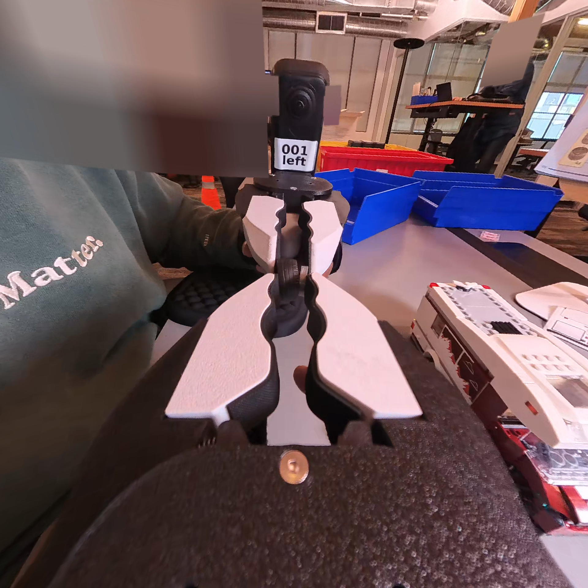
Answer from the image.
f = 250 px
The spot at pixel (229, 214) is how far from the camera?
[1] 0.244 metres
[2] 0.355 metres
[2]
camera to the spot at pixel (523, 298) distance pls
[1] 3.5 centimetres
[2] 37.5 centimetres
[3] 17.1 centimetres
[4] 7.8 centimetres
[2]
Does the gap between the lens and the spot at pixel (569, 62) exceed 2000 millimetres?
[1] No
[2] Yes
[2]
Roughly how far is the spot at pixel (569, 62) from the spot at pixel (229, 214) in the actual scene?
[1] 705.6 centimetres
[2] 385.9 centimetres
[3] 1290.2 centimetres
[1]
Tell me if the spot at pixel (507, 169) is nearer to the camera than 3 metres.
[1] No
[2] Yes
[1]
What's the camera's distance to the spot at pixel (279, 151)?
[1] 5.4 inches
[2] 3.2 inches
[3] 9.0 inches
[3]
